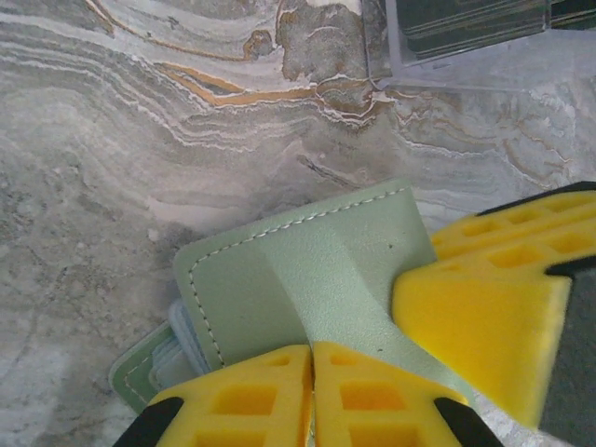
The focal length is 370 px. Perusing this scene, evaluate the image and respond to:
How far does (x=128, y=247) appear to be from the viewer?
0.083m

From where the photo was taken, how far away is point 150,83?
8.3 cm

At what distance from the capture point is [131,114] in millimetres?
82

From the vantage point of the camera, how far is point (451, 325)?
8.6 centimetres

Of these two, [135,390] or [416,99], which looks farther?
[416,99]

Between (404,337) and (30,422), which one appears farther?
(404,337)

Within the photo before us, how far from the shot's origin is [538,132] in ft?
0.594

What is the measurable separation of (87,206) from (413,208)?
78 millimetres

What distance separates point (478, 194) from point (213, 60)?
0.396ft

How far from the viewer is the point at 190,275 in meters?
0.081

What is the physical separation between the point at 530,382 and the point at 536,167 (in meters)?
0.143

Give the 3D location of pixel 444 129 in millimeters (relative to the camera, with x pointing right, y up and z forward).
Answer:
(55, 37, 141)

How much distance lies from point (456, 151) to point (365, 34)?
0.197 feet

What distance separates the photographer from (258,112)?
99 millimetres

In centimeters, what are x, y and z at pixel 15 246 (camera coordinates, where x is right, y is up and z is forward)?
(-5.7, -0.4, 7.2)

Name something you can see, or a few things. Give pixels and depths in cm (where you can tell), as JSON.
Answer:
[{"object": "clear stand", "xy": [465, 28]}, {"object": "sage-green card holder", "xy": [307, 266], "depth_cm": 8.9}]

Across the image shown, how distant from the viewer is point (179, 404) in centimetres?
6.1

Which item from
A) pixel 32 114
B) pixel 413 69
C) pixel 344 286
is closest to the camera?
pixel 32 114
